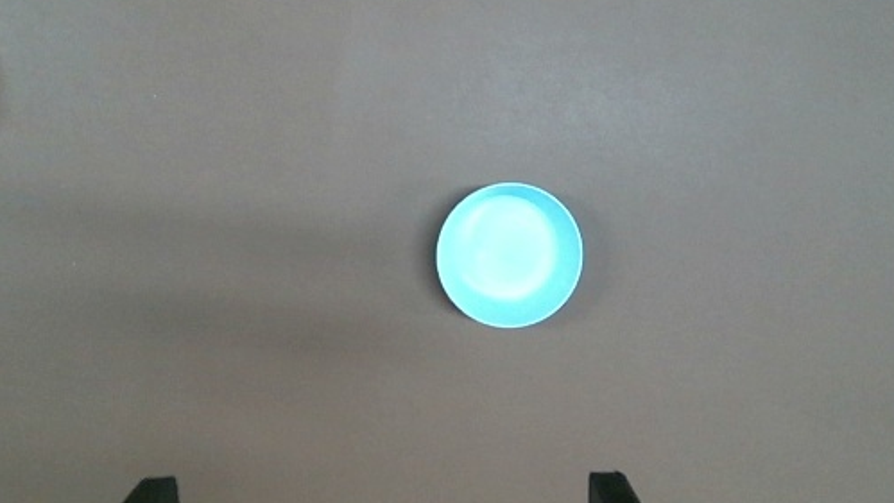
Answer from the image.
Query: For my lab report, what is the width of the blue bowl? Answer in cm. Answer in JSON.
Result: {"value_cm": 12}
